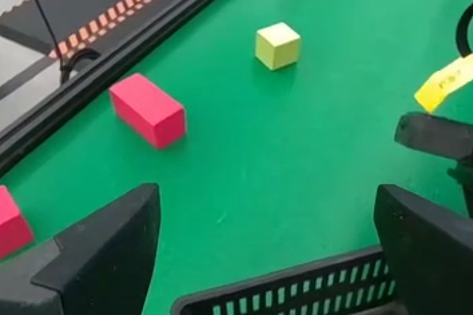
Prompt: What's the minimum gripper opening that fits around the red block at (147,108) in inches?
Response: Measured across, the red block at (147,108) comes to 1.5 in.

Prompt: Can u tell how long the red block at (147,108) is
[inches]
Response: The true length of the red block at (147,108), not its pixel size, is 2.7 in.

Prompt: Need depth of the red block at (147,108) from the camera. [inches]
Response: Seen from the camera, the red block at (147,108) lies at a depth of 13.5 in.

